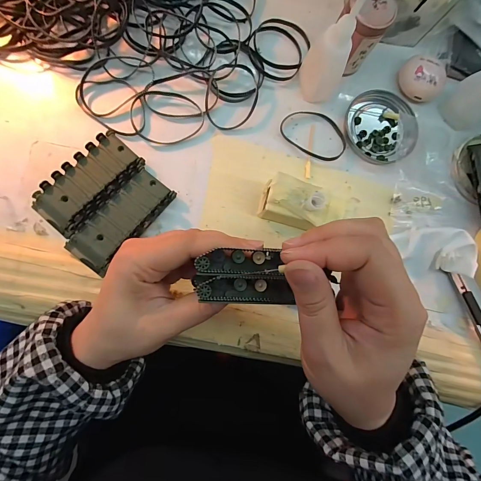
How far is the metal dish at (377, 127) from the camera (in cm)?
31.6
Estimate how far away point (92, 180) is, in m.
0.258
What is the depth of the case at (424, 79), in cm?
32.0
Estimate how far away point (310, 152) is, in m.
0.305
